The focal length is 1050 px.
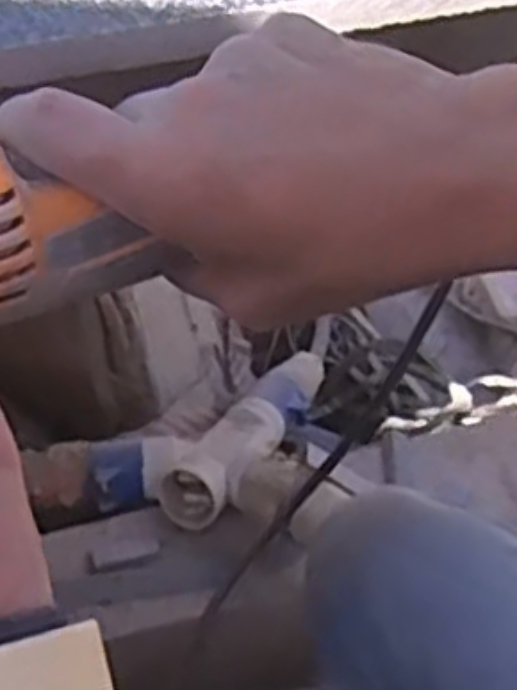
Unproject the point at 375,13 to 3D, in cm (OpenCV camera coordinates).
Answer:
(4.2, -11.8, 36.7)

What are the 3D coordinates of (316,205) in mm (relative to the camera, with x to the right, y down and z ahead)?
(17, -41, 306)

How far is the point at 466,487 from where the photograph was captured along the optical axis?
884 mm

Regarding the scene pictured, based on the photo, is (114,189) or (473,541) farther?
(473,541)

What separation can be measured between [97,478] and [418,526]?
36.4 centimetres

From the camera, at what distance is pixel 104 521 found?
81.6 centimetres

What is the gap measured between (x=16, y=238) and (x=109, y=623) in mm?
536

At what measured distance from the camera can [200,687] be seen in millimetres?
961

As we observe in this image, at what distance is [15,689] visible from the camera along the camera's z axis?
288 millimetres

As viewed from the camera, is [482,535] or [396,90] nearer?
[396,90]

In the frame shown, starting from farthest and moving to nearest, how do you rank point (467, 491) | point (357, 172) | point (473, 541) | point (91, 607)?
point (467, 491) → point (91, 607) → point (473, 541) → point (357, 172)

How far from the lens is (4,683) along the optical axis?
28.6cm

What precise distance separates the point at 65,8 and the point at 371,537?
0.305 metres

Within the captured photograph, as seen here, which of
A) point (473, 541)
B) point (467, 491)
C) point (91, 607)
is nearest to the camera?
point (473, 541)

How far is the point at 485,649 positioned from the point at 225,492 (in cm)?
33.2

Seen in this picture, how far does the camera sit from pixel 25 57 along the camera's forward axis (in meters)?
0.329

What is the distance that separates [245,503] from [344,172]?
541 millimetres

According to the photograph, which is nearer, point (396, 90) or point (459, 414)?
point (396, 90)

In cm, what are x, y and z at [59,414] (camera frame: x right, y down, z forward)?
(-19.6, 6.8, 103.7)

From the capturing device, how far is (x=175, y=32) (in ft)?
1.122

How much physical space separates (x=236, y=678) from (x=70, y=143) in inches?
29.73

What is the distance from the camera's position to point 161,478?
83.1 centimetres

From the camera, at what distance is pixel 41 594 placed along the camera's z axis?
311 mm
